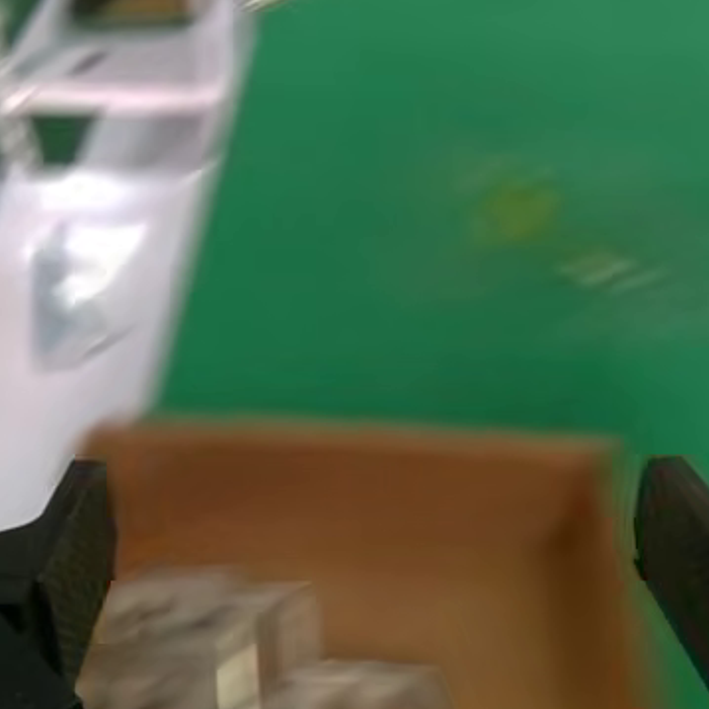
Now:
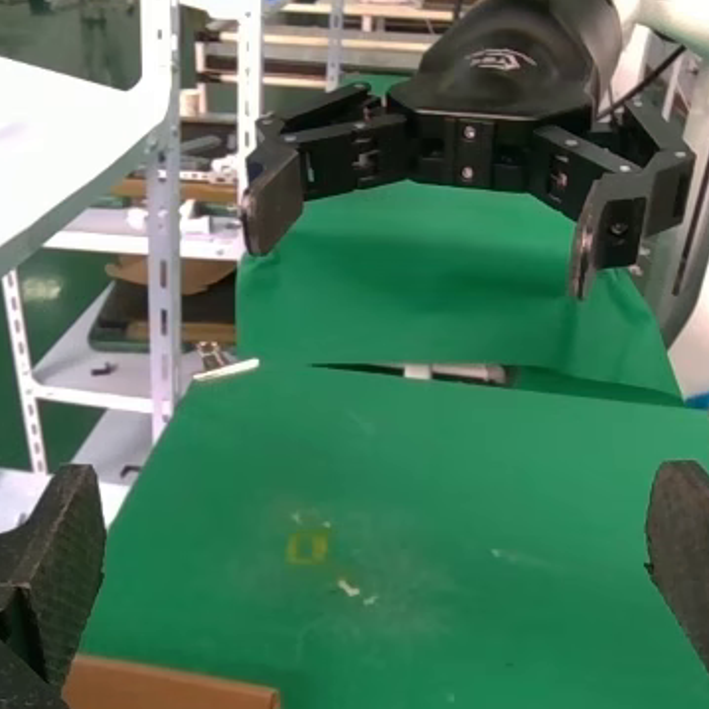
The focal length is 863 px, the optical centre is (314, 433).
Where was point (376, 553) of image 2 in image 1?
[623, 212]
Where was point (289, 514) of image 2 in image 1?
[475, 166]
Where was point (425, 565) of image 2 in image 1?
[702, 222]
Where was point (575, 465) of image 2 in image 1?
out of view
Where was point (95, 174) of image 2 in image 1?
out of view
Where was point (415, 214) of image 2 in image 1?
out of view
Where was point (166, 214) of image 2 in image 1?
out of view
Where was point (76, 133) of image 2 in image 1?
out of view
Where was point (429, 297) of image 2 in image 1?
out of view
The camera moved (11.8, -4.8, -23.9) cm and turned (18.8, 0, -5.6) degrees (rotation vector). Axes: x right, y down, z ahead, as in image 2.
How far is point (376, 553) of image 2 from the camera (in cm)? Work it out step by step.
Same point in image 1: (623, 212)
Lens distortion: small
Without the rotation = (623, 212) rotated by (-18.8, 0, 5.6) degrees = (622, 530)
Parallax in x = 622 - 376 = 246 px
Pixels from centre = 622 - 314 = 308 px
Depth = (focal length · move right - pixels from centre · move ahead) / parallax = (863 · 11.8 - 308 · (-23.9)) / 246 = (10183.4 - (-7361.2)) / 246 = 17544.6 / 246 = 71.3 cm
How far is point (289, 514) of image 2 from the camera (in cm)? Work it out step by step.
Same point in image 1: (475, 166)
Lens distortion: small
Without the rotation = (475, 166) rotated by (-18.8, 0, 5.6) degrees = (479, 473)
Parallax in x = 479 - 289 = 190 px
Pixels from centre = 479 - 314 = 165 px
Depth = (focal length · move right - pixels from centre · move ahead) / parallax = (863 · 11.8 - 165 · (-23.9)) / 190 = (10183.4 - (-3943.5)) / 190 = 14126.9 / 190 = 74.4 cm
